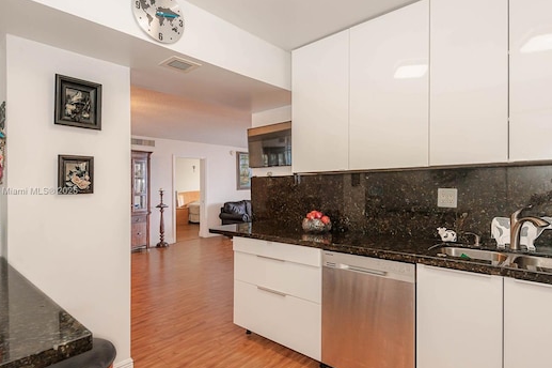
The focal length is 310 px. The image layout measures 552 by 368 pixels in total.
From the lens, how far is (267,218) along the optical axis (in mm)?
3262

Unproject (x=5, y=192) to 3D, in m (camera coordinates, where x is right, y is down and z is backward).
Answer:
(-1.46, 0.04, -1.69)

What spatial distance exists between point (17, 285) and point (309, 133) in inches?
78.1

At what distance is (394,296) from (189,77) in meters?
2.05

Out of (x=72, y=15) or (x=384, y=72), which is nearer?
(x=72, y=15)

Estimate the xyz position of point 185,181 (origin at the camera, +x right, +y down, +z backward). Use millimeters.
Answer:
(-3228, -88, -11055)

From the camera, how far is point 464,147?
1748mm

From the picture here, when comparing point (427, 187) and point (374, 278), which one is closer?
point (374, 278)

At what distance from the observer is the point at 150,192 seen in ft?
21.0

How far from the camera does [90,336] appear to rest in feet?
2.62

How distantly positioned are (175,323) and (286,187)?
1.67 metres

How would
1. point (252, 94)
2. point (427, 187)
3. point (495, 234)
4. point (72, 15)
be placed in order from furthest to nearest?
point (252, 94) → point (427, 187) → point (495, 234) → point (72, 15)

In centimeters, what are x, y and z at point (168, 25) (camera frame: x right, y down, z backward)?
(-64, -94, -187)

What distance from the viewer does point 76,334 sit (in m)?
0.80

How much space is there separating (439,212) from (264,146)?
169cm

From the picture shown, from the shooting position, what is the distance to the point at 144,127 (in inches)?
234

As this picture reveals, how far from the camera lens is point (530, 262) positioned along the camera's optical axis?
5.34ft

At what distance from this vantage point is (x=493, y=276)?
1421 mm

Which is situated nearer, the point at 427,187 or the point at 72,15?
the point at 72,15

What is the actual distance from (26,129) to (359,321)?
2.21 m

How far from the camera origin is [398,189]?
2316 millimetres

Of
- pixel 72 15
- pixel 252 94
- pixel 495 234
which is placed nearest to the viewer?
pixel 72 15

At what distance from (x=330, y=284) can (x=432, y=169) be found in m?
1.08
